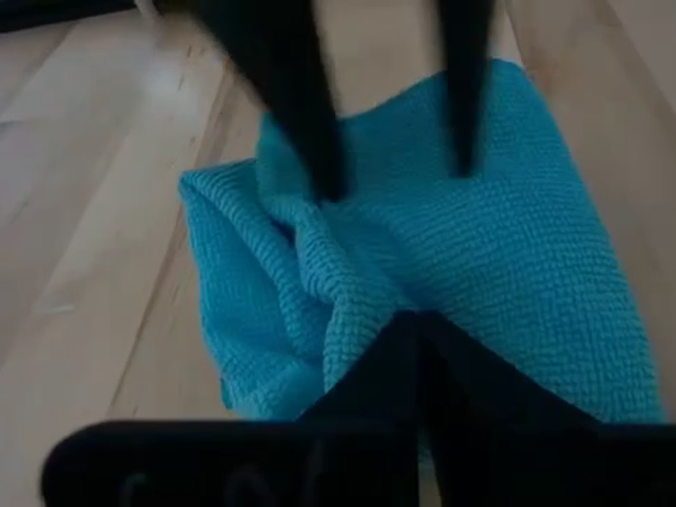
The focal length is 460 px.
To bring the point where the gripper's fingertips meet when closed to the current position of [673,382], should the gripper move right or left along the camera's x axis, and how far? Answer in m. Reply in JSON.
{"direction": "right", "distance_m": 0.060}

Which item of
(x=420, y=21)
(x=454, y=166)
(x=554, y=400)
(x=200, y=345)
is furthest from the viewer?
(x=420, y=21)

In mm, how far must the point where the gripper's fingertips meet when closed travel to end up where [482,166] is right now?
48

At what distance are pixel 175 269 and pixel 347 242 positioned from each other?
0.248ft

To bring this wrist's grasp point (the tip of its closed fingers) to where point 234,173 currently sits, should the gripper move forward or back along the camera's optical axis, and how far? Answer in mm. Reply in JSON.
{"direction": "forward", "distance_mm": 28}

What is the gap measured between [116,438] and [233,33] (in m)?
0.095

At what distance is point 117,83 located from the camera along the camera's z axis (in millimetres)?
264

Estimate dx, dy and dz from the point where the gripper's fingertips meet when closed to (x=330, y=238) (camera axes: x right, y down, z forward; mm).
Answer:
(-23, -24, 8)

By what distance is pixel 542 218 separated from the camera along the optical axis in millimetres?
108

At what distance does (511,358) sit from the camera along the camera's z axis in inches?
3.87

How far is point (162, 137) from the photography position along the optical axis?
22.0 cm

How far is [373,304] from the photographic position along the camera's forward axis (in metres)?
0.104

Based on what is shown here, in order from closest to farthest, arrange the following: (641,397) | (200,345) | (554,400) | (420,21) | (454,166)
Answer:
1. (554,400)
2. (641,397)
3. (454,166)
4. (200,345)
5. (420,21)

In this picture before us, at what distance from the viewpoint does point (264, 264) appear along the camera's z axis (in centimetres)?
12.2

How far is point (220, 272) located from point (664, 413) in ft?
0.365

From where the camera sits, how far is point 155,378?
5.44 inches

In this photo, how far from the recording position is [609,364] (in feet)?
0.304

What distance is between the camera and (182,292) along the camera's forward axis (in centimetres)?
15.7

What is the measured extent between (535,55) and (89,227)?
0.655 ft

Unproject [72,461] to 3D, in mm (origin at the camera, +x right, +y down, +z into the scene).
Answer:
(-20, 16, 36)

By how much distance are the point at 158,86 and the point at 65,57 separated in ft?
0.321

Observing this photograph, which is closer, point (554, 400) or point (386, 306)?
point (554, 400)

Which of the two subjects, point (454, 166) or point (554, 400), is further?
point (454, 166)

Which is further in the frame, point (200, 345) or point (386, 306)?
point (200, 345)

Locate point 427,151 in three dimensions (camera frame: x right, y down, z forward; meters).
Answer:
(0.026, -0.029, 0.128)

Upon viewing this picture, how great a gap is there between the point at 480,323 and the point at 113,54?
0.936 feet

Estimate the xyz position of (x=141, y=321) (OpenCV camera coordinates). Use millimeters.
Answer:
(-63, 22, 153)
